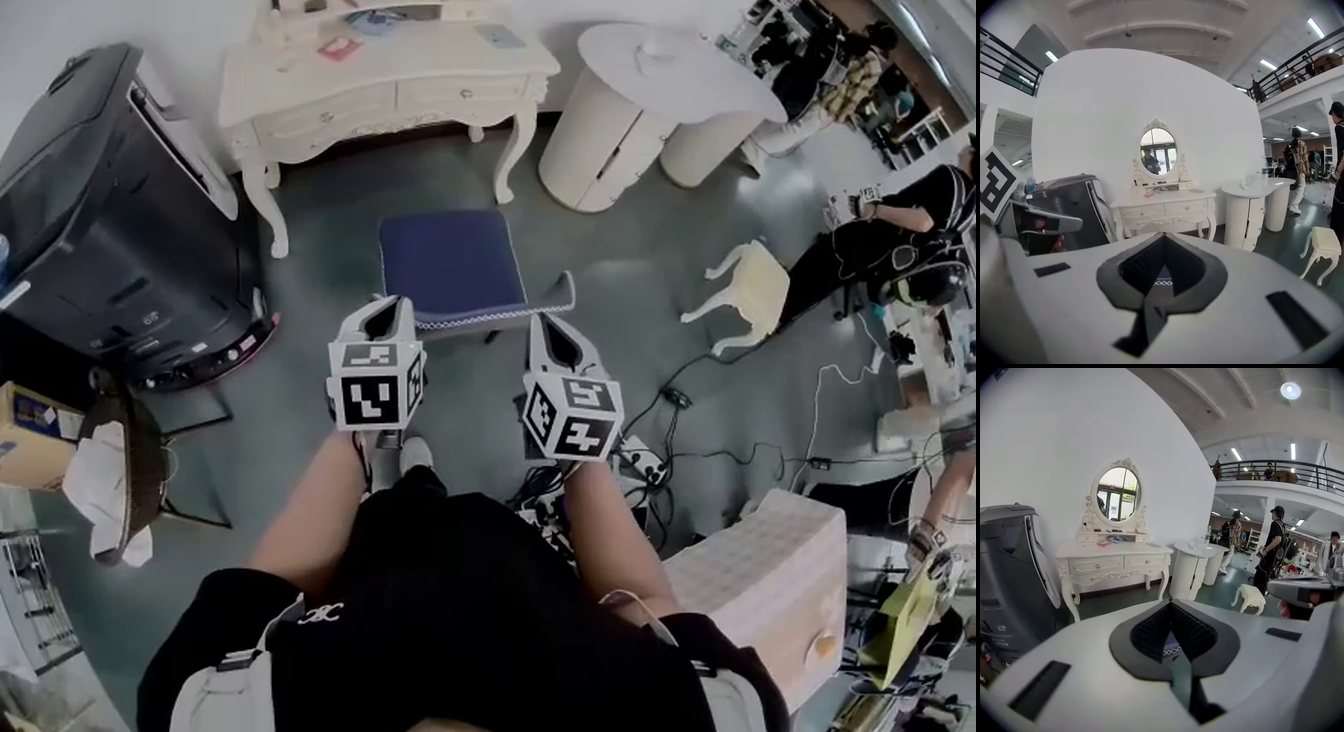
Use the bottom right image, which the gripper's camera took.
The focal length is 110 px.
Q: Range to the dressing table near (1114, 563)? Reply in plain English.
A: The dressing table near (1114, 563) sits 797 mm from the camera.
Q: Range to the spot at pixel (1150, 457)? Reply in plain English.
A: The spot at pixel (1150, 457) sits 985 mm from the camera.
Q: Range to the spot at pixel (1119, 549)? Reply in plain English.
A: The spot at pixel (1119, 549) sits 847 mm from the camera.
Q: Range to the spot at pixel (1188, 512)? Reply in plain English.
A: The spot at pixel (1188, 512) sits 1613 mm from the camera.
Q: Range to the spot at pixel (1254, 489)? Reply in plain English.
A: The spot at pixel (1254, 489) sits 2320 mm from the camera.
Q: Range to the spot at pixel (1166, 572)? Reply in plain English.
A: The spot at pixel (1166, 572) sits 1139 mm from the camera.
